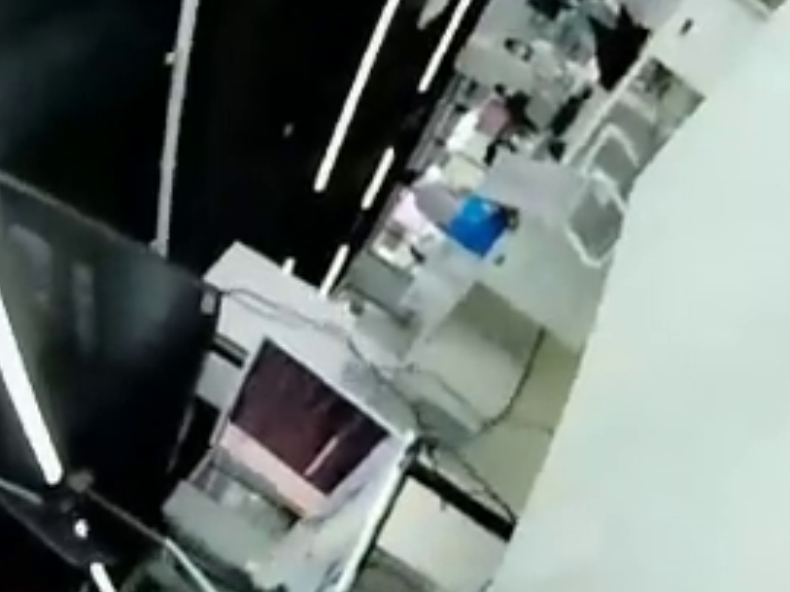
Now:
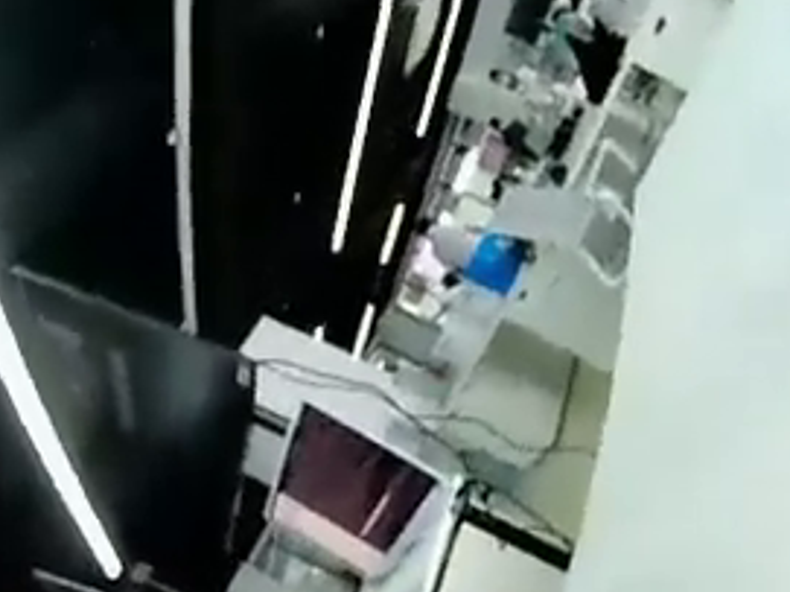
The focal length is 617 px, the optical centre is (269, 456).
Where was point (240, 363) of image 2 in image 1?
[206, 290]
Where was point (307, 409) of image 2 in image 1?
[267, 344]
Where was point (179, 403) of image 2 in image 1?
[140, 324]
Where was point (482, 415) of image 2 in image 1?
[440, 371]
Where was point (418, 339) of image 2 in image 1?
[388, 286]
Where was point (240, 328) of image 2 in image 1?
[210, 252]
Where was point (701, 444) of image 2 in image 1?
[661, 444]
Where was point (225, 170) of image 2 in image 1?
[220, 94]
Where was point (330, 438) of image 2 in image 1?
[287, 376]
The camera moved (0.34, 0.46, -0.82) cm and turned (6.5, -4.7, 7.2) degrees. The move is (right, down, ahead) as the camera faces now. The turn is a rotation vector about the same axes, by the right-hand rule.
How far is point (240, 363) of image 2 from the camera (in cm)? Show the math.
Match in image 1: (206, 290)
Lens distortion: small
Without the rotation = (206, 290) rotated by (-6.5, 4.7, -7.2) degrees = (242, 370)
Parallax in y = 370 - 363 = 7 px, too small to triangulate
Depth by eye ~ 69.9 cm
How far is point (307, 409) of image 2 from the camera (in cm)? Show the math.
Match in image 1: (267, 344)
Lens distortion: small
Without the rotation = (267, 344) rotated by (-6.5, 4.7, -7.2) degrees = (308, 413)
Parallax in y = 413 - 409 = 4 px, too small to triangulate
Depth by eye ~ 83.7 cm
